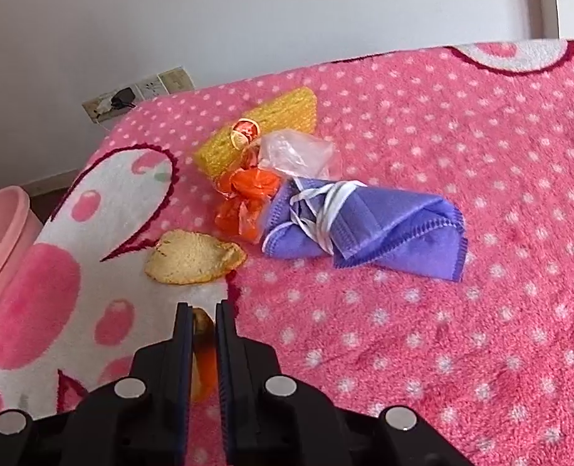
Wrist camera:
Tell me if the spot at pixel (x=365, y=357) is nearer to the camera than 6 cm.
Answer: no
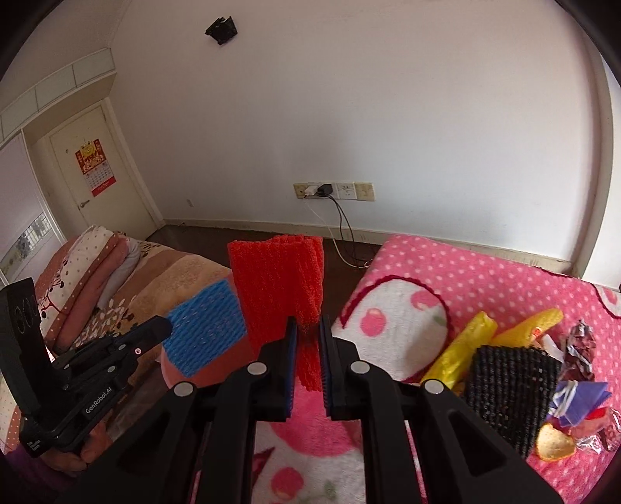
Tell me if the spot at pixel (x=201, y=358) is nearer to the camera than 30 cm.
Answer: yes
